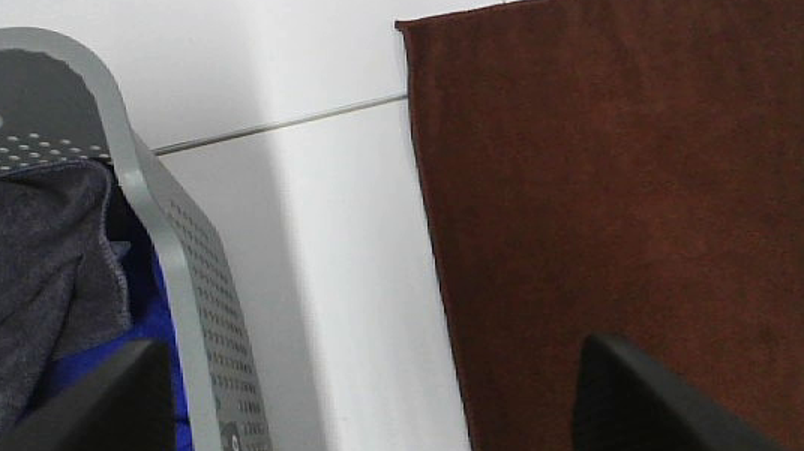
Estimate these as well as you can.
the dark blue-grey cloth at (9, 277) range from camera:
378 millimeters.
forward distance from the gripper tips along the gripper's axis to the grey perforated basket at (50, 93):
219 millimeters.
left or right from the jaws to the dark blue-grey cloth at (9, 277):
Left.
